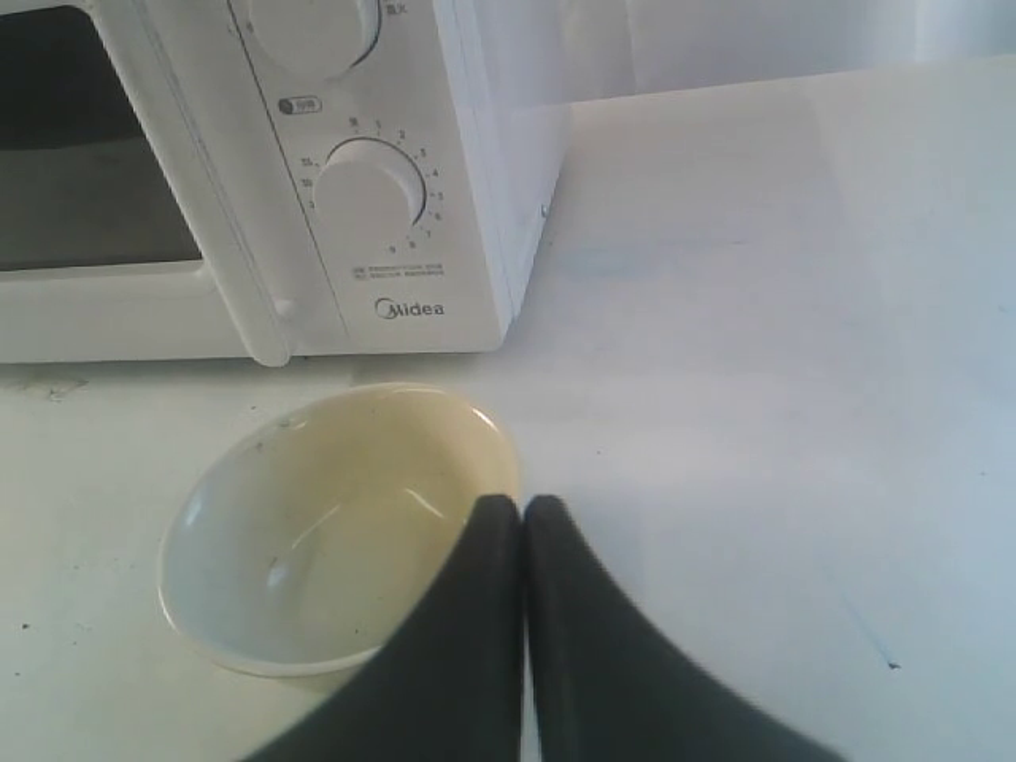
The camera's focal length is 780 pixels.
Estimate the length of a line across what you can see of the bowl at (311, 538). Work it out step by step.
Real size ~ 12.7 cm
Edge pixels: (205, 655), (447, 392)
Size in pixels = sqrt((447 - 205)**2 + (655 - 392)**2) = 357 px
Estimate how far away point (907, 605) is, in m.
0.270
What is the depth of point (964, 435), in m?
0.328
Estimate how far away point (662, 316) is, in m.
0.431
